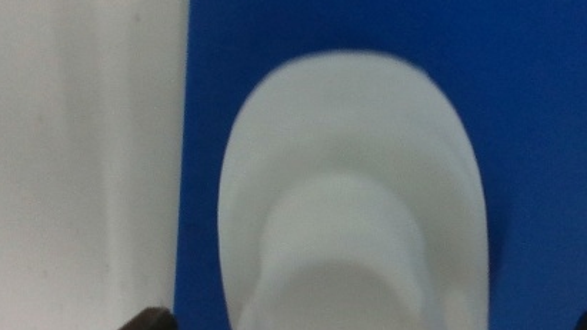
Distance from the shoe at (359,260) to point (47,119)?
69 mm

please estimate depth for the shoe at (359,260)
129 mm

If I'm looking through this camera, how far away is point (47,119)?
134 mm

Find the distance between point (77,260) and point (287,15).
71 mm

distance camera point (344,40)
129 mm

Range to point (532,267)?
140 mm

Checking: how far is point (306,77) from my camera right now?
132 mm

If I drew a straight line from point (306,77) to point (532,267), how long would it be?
65 mm

